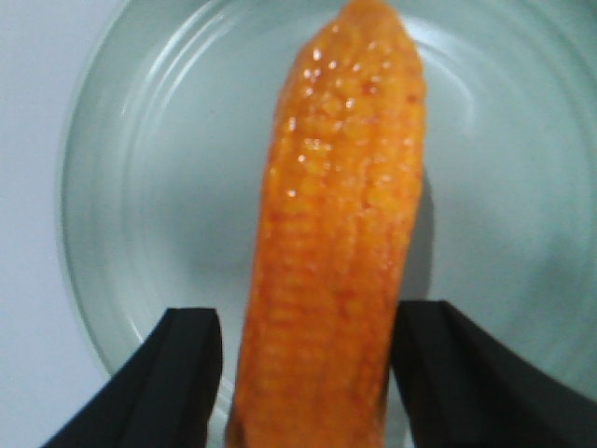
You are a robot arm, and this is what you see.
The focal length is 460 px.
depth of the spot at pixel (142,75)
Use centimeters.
17.3 cm
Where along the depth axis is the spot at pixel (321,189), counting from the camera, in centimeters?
11.7 cm
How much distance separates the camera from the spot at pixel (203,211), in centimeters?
17.7 cm
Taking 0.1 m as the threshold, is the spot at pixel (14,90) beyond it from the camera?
yes
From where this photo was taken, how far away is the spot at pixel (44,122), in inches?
8.3 in
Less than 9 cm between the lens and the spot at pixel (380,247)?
no
